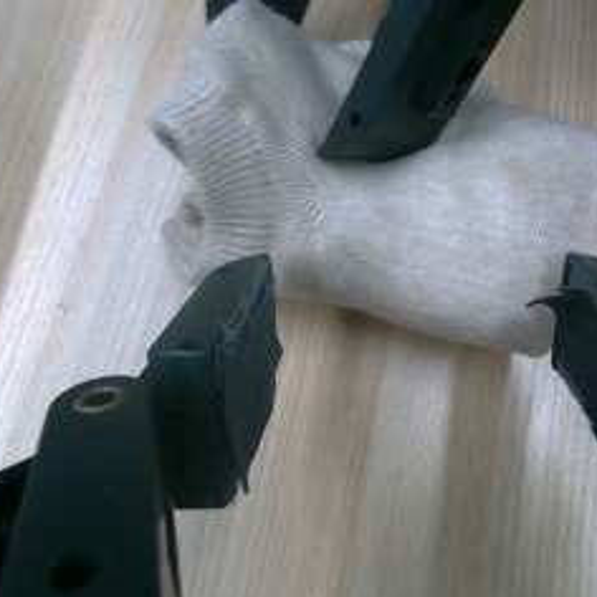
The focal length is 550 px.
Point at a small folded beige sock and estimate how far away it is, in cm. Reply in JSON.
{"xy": [436, 239], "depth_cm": 10.5}
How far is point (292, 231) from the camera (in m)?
0.10
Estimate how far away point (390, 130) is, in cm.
10.4
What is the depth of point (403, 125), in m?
0.10
